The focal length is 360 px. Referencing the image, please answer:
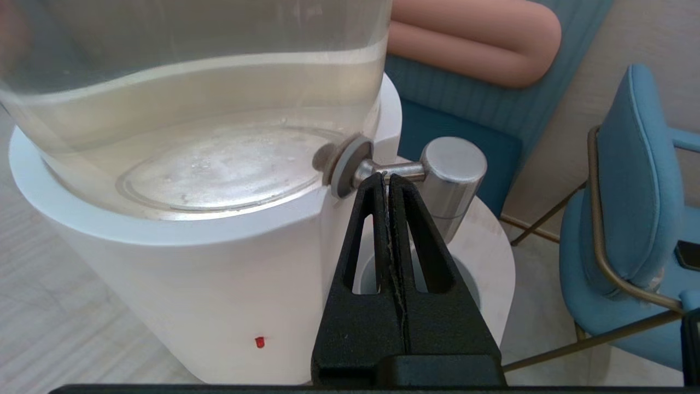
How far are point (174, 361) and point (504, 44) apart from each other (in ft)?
2.81

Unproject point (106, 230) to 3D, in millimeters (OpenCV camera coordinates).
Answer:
(-93, 11, 135)

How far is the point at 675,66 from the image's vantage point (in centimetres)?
74.5

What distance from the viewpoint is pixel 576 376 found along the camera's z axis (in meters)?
0.97

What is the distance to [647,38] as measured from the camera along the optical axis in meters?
0.73

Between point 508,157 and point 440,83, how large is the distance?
0.27 metres

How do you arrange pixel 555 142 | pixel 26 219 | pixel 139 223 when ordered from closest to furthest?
pixel 139 223 → pixel 26 219 → pixel 555 142

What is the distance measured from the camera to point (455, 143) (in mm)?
143

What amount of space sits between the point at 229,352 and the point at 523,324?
1077mm

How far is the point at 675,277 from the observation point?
0.74m

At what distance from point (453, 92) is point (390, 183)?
942 mm

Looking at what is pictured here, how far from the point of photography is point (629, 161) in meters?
0.59

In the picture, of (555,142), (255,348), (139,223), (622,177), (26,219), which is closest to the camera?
(139,223)

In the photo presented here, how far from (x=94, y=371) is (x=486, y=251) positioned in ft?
1.38

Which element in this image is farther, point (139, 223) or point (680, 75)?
point (680, 75)

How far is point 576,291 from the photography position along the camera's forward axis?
74.7 cm

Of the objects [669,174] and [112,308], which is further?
[669,174]

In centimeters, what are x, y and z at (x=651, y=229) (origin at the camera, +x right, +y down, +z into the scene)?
(44.3, 4.0, 52.1)

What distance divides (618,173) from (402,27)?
56.8 centimetres

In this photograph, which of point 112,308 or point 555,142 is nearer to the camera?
point 112,308

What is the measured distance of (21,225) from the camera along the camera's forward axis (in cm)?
42.2

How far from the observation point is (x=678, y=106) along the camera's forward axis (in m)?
0.79

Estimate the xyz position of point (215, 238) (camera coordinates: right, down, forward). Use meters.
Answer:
(-0.051, 0.014, 0.134)
